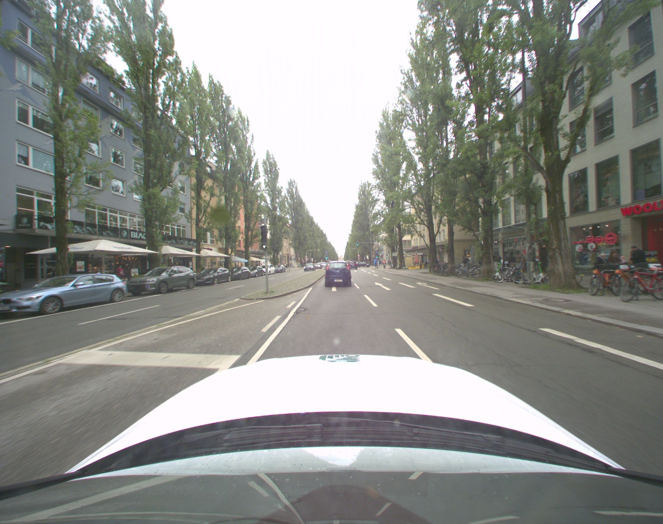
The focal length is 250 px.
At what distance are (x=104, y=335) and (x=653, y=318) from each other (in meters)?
13.0

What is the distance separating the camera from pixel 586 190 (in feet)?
59.1

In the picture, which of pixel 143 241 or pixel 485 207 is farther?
pixel 143 241

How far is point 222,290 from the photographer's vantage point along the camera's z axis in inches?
626

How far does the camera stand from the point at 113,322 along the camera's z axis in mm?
7214

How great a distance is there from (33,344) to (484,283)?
18.3 m

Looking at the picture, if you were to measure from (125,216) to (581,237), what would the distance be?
131ft

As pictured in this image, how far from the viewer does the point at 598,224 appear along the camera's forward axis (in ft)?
53.6

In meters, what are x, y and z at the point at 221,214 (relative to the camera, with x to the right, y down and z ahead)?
(-13.80, -5.49, 29.85)

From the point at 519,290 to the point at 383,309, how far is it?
777 centimetres

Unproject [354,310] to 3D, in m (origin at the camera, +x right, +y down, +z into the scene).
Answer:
(0.59, 1.56, 7.76)

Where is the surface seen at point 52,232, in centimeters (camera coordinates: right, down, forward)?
(-1999, -193, 1750)

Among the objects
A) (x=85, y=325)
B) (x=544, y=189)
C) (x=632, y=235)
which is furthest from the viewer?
(x=632, y=235)

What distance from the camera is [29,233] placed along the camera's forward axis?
16.9 metres

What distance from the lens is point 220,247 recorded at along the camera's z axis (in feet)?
142

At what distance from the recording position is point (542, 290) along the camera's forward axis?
36.4ft

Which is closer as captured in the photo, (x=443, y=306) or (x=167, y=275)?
(x=443, y=306)

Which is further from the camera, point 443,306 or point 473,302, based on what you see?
point 473,302

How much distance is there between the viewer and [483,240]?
57.5ft

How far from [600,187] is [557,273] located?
33.4ft

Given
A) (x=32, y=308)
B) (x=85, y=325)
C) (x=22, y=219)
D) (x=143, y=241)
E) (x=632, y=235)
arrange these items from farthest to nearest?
(x=143, y=241) → (x=22, y=219) → (x=632, y=235) → (x=32, y=308) → (x=85, y=325)

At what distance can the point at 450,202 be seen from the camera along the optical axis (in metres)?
20.4

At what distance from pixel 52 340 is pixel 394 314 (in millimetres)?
8143
